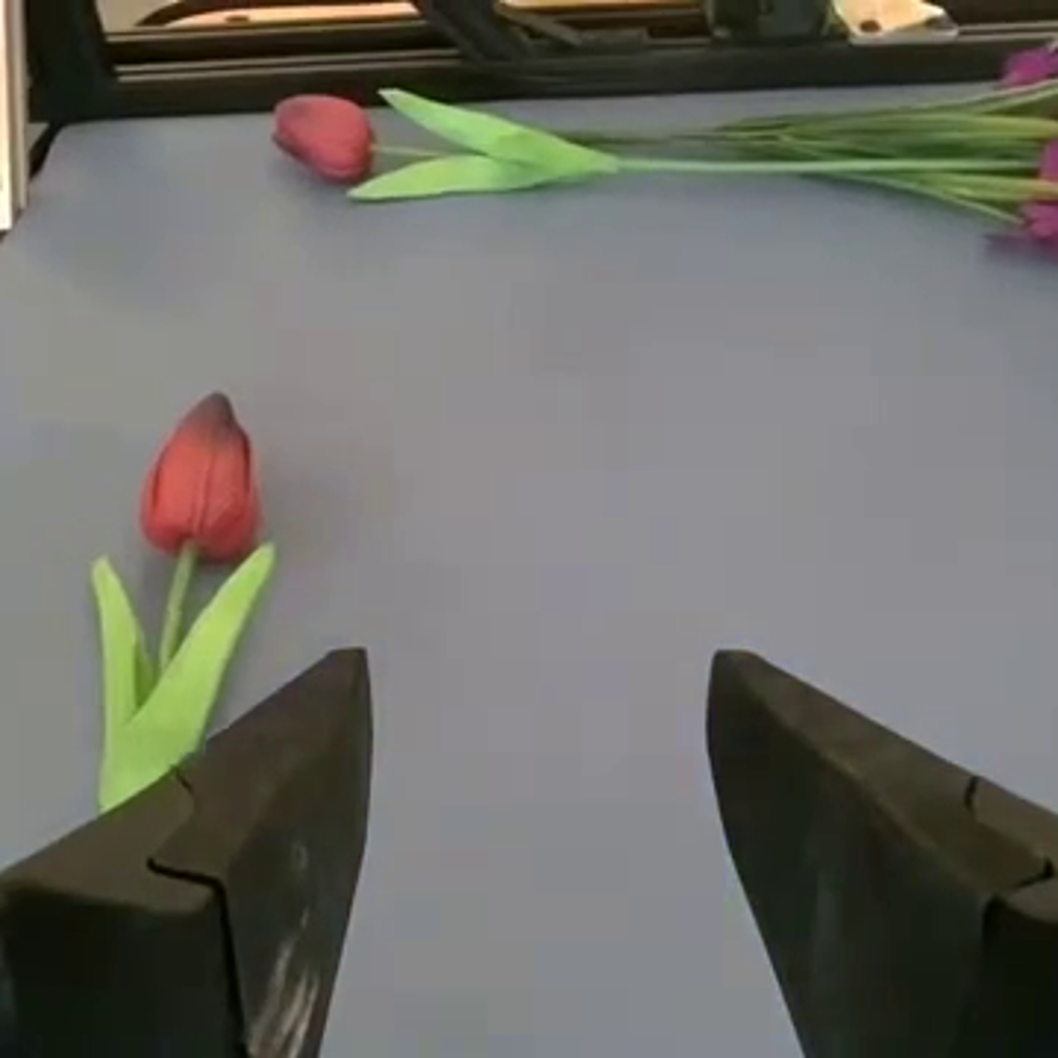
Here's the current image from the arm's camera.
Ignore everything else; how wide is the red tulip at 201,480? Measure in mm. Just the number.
30
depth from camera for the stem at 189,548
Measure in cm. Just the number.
27.0
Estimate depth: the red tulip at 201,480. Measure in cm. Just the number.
26.7
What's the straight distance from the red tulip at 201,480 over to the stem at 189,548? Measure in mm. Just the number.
20
